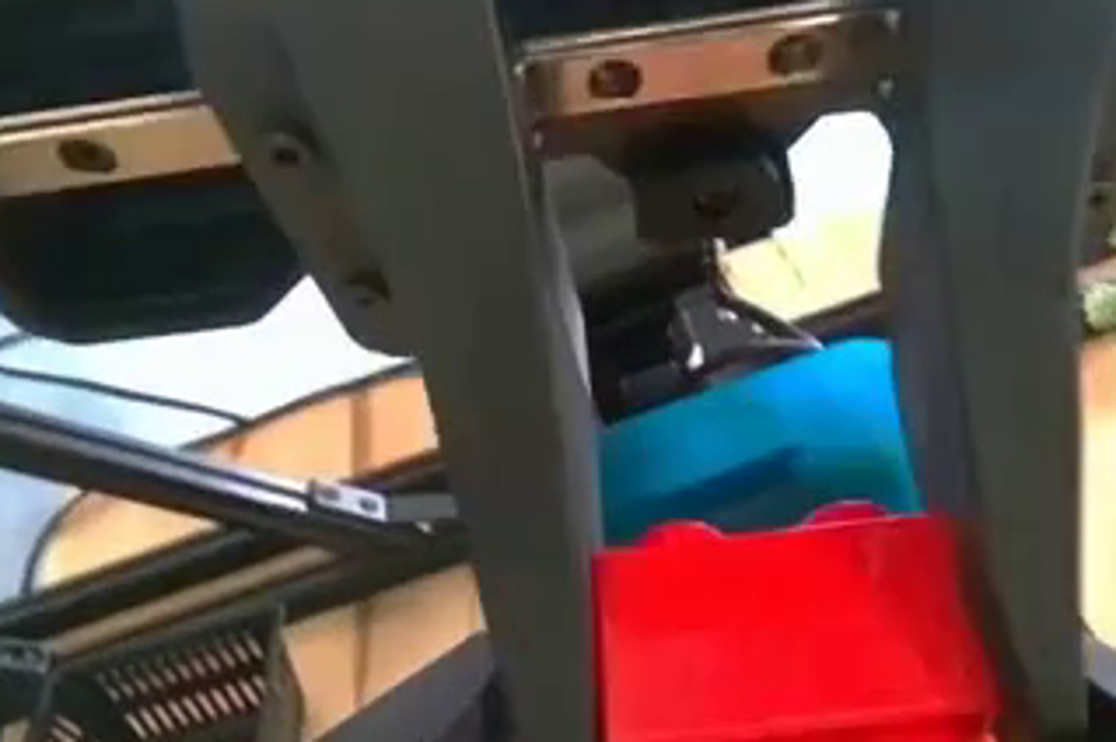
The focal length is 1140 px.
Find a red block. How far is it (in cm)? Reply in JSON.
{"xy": [792, 705], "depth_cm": 9.8}
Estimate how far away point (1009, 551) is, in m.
0.09
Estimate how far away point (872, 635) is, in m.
0.10
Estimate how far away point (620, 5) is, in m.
0.12
